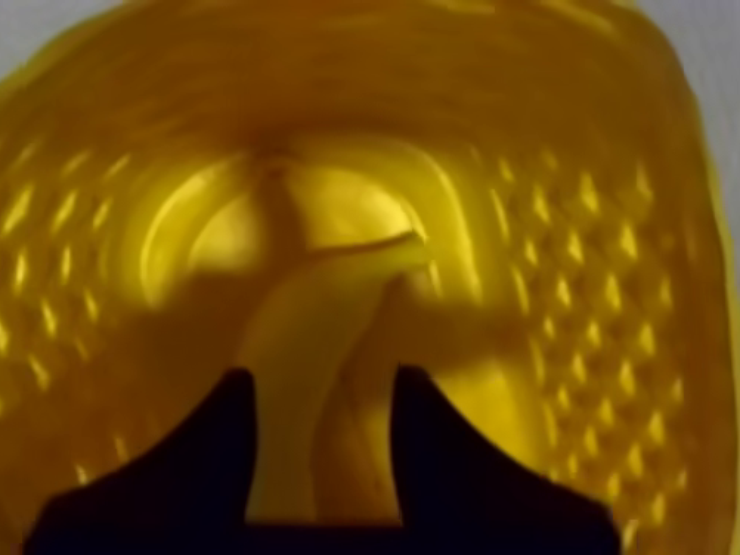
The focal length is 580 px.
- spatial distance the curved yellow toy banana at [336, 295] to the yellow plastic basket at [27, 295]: 0.106 metres.
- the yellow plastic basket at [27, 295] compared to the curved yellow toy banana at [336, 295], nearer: The yellow plastic basket.
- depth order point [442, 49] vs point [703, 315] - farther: Point [442, 49].
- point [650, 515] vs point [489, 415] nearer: Point [650, 515].
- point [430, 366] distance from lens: 0.214 metres.
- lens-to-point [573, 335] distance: 0.184 metres.
